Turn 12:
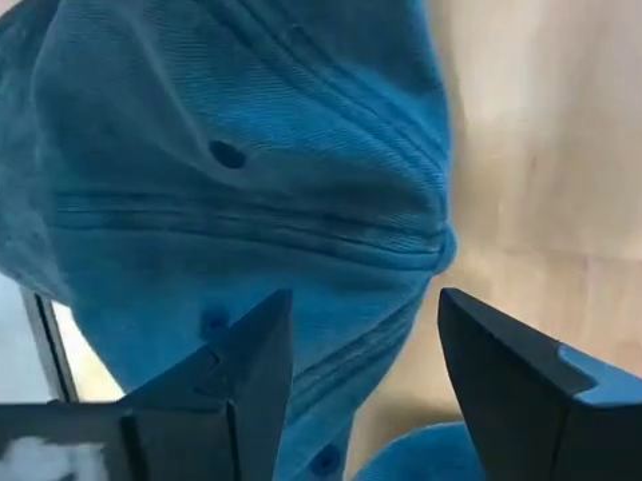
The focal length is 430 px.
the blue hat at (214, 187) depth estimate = 126 millimetres
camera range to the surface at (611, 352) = 121 millimetres
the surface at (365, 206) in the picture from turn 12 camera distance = 118 millimetres
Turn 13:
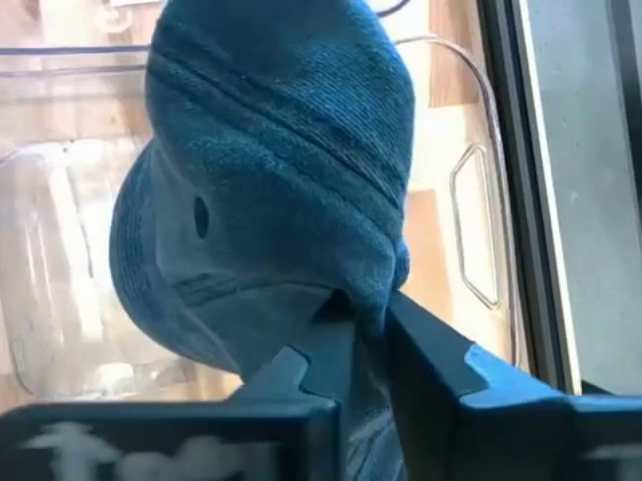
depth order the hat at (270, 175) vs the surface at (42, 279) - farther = the surface at (42, 279)
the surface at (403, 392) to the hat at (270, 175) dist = 53 millimetres
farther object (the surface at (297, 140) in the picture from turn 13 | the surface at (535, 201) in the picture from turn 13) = the surface at (535, 201) in the picture from turn 13
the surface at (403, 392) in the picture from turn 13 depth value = 85 millimetres
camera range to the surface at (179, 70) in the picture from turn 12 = 114 millimetres
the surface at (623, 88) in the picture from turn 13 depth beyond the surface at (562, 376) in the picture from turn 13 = 1008 millimetres
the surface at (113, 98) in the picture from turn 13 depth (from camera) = 254 millimetres
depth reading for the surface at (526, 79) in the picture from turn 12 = 111 millimetres
